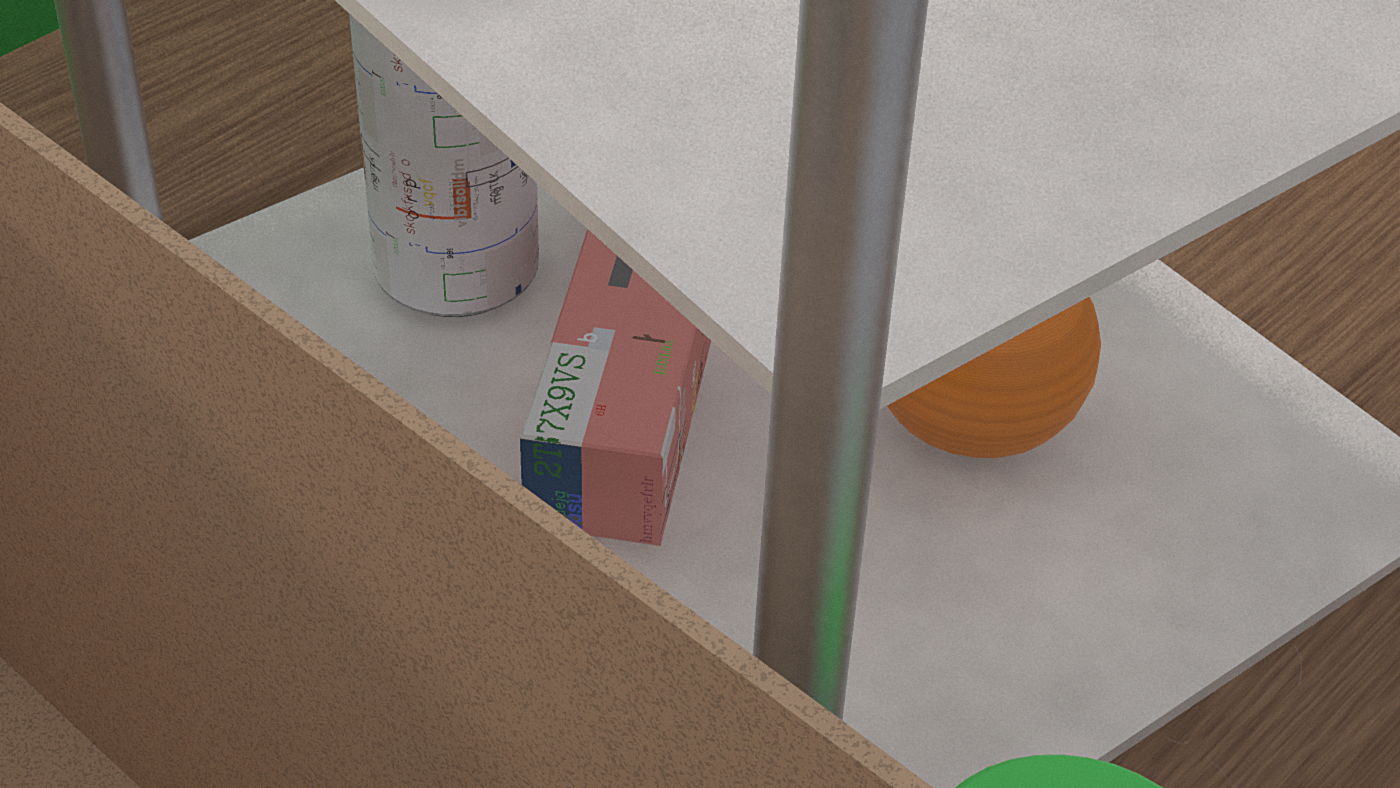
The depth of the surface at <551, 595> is 366 millimeters.
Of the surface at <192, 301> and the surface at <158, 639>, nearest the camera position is the surface at <192, 301>.
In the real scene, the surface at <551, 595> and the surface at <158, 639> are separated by 178 millimeters, point to point.
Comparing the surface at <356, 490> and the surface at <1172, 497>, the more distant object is the surface at <1172, 497>.
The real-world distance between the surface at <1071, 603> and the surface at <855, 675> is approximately 68 millimeters.
